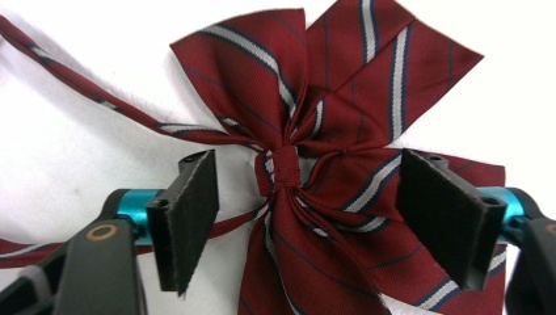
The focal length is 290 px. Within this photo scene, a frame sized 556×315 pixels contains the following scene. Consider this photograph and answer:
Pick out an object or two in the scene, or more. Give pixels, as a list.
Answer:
- bow tie [328,151]

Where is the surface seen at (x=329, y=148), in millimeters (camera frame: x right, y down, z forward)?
(20, -3, 110)

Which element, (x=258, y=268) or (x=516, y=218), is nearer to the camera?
(x=516, y=218)

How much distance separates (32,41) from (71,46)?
12 mm

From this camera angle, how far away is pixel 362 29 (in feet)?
0.39

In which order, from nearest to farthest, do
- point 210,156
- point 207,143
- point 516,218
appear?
point 516,218, point 210,156, point 207,143

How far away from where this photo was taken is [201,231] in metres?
0.08

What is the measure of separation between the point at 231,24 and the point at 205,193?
0.224ft

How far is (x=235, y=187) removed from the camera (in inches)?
4.51

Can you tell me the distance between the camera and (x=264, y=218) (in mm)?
107

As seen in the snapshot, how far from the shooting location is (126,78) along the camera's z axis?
11.7 centimetres

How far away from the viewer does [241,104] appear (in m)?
0.11

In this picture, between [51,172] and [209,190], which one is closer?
[209,190]

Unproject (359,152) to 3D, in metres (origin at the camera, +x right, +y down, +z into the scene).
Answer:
(0.032, -0.002, 0.112)

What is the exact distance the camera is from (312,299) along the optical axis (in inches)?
3.60

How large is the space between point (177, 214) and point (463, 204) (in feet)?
0.22

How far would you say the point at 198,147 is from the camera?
11.6 centimetres
